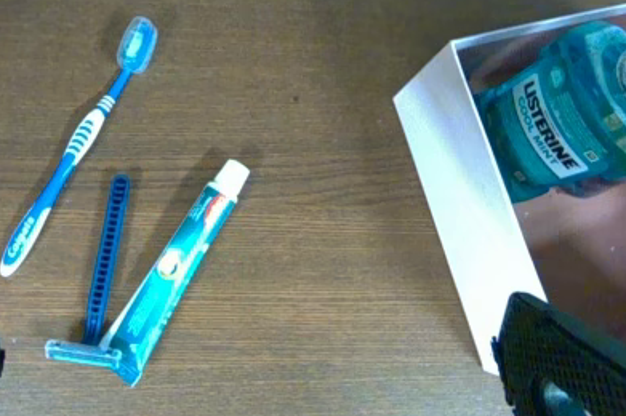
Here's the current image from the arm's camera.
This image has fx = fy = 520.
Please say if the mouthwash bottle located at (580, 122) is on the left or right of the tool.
right

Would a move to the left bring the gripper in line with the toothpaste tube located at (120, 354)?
Yes.

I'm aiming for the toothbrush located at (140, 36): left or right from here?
left

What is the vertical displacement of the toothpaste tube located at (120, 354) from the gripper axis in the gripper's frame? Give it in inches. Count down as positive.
6.7

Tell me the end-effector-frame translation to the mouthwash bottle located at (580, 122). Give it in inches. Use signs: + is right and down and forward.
6.2, 1.1, 6.1

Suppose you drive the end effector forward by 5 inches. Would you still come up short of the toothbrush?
Yes.

